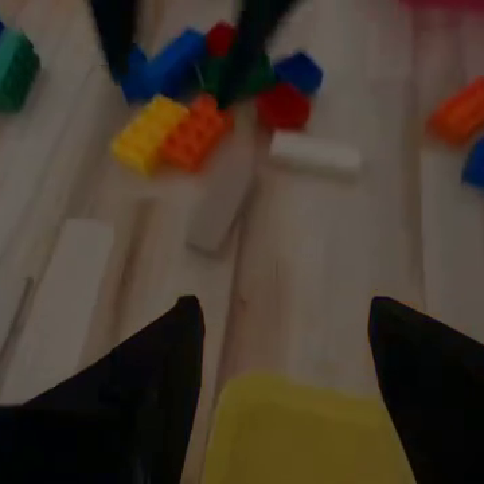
Operator: Which way would you flick the orange block located at (465, 113), right or left from the camera's view, to shrink its gap to the small orange plastic brick located at (202, 128)?
Robot: Left.
Operator: After flipping this image so left swaps with right, is the orange block located at (465, 113) on the left or right?
Robot: Left.
Operator: To wedge a folded napkin into the gap between the small orange plastic brick located at (202, 128) and the red block located at (283, 102), which side of the small orange plastic brick located at (202, 128) should it go against, from the camera's view: left or right?
Robot: Right.
